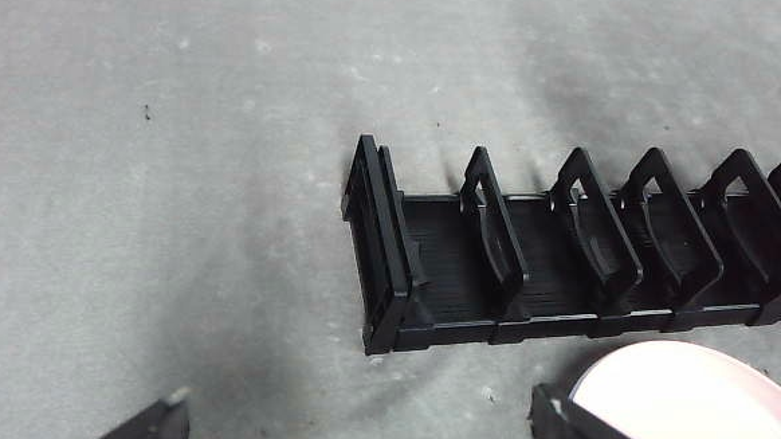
The camera is separated from the rack @ (540, 267) by 44 cm.
To center on the rack @ (540, 267), the arm must translate right.
